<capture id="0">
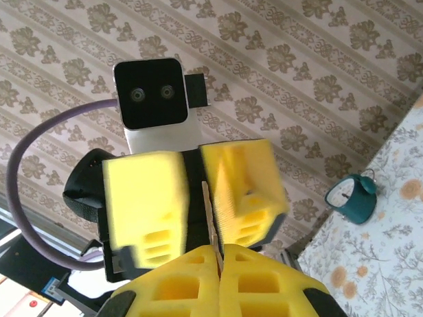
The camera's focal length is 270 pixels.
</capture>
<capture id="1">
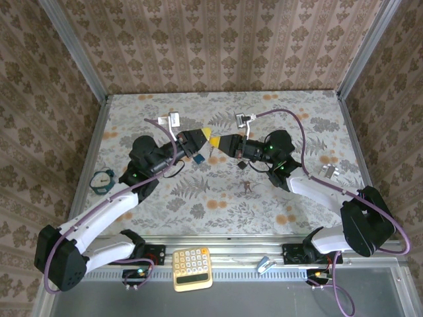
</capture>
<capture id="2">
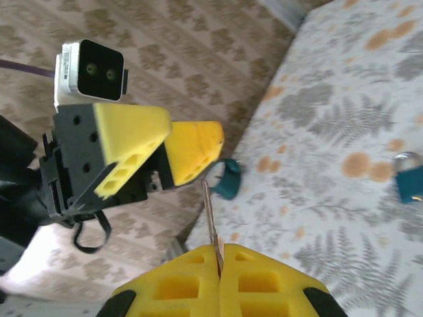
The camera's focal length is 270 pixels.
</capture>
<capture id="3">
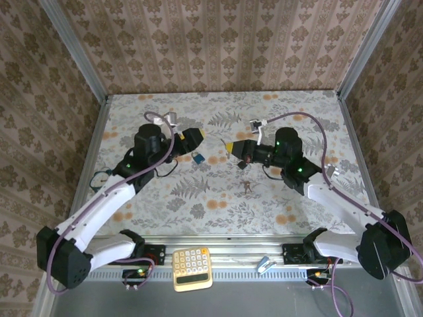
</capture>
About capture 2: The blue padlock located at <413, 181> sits 29.4 centimeters from the camera.
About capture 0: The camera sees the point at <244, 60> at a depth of 63.6 centimeters.
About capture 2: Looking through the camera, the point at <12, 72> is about 58.0 centimeters away.
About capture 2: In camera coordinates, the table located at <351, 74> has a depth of 47.3 centimeters.
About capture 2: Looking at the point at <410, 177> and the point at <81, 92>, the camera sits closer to the point at <81, 92>.
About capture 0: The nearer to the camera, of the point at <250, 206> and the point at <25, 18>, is the point at <250, 206>.
